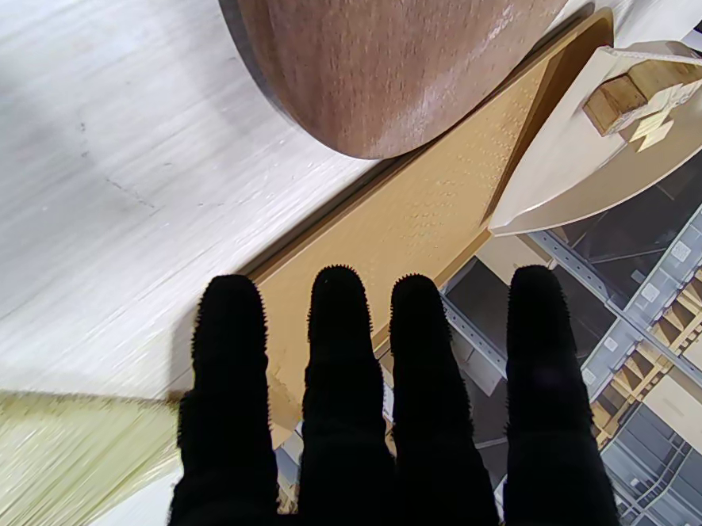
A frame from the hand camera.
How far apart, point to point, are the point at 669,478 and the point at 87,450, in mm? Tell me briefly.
approx 651 mm
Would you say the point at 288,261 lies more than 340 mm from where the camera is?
No
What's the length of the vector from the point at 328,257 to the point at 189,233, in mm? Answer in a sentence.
It's about 95 mm.
